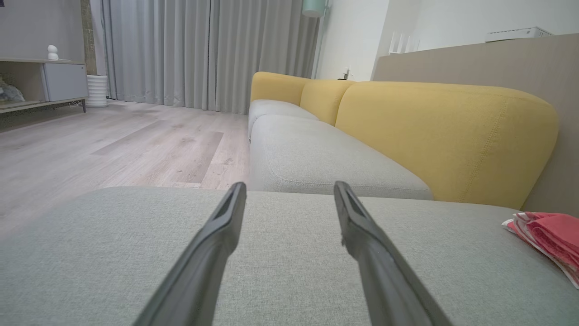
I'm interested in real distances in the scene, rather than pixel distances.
Input: How long would a straight line from the spot at x=516, y=54 to the spot at x=184, y=45 be?
Output: about 11.6 feet
Input: How far is the spot at x=438, y=153 from me, looking through this camera?
Output: about 2.5 feet
Input: distance from camera to the spot at x=516, y=54?
Output: about 2.6 feet
Input: How far back from the lens is the spot at x=184, y=45?
Output: about 10.1 feet
